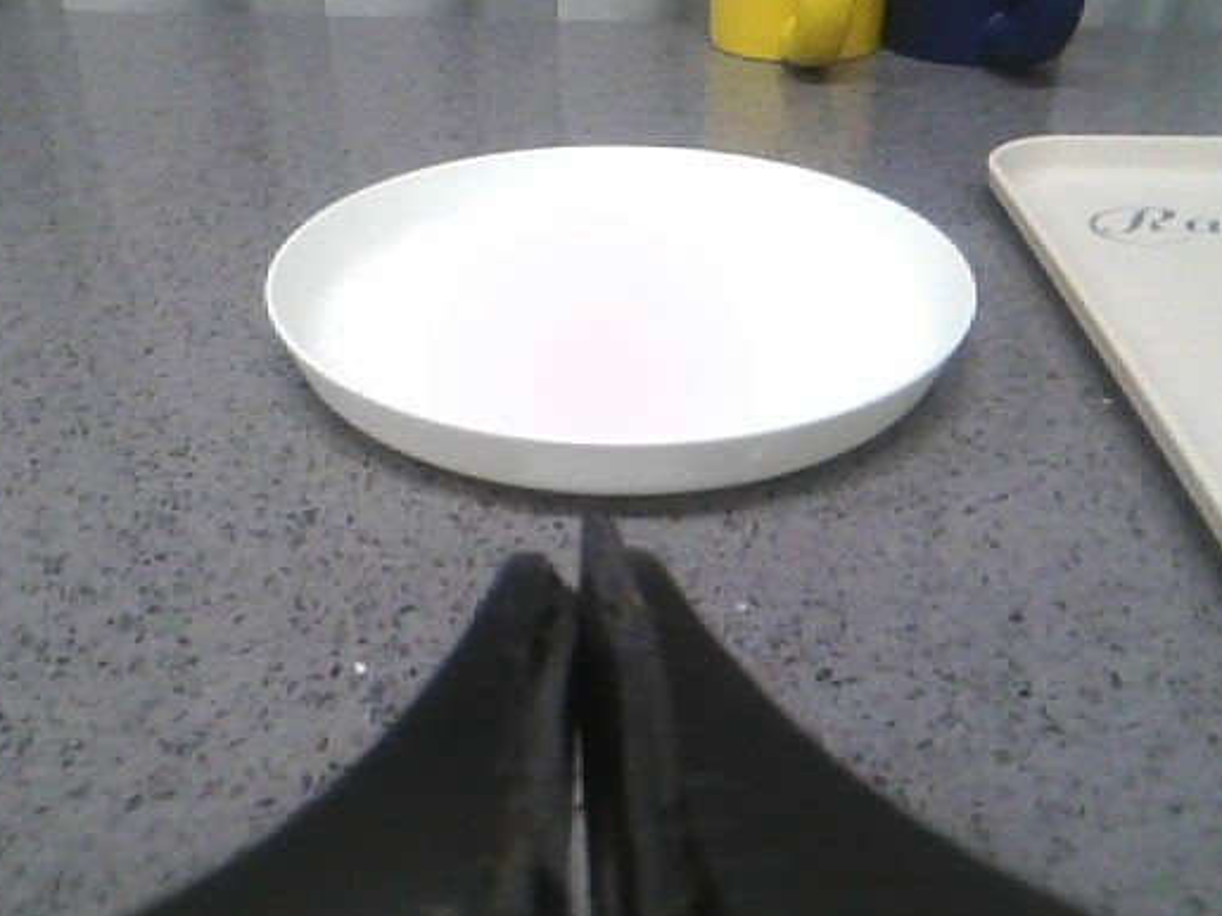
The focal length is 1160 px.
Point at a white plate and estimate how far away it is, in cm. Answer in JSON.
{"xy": [568, 319], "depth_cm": 32.6}
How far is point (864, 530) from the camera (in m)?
0.239
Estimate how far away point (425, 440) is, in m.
0.251
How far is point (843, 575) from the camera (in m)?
0.227
